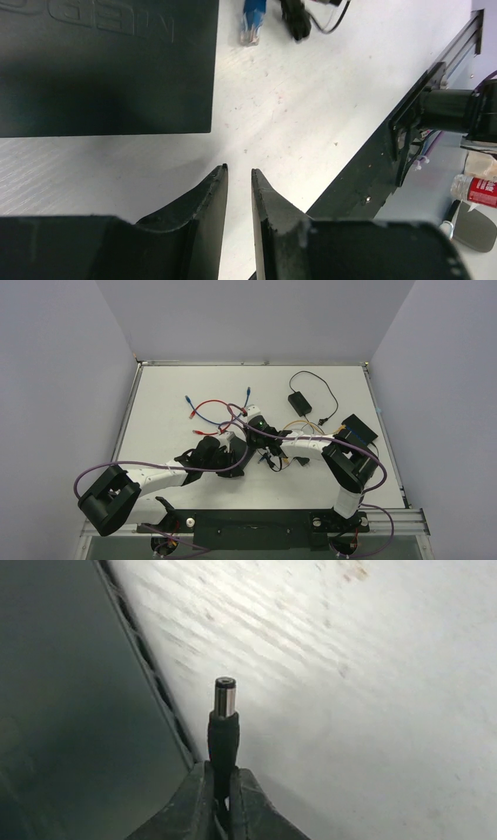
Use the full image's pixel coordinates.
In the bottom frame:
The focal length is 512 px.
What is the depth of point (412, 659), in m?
0.168
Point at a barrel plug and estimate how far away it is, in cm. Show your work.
Pixel: (223, 707)
Edge pixels: (223, 677), (223, 799)
Size in pixels = 799 − 677 = 122 px
Physical size ≈ 3.4 cm
Distance = focal length × physical size ÷ size in pixels = 512 × 3.4 ÷ 122 = 14.3 cm
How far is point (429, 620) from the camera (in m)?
0.167
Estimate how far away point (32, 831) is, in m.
0.159
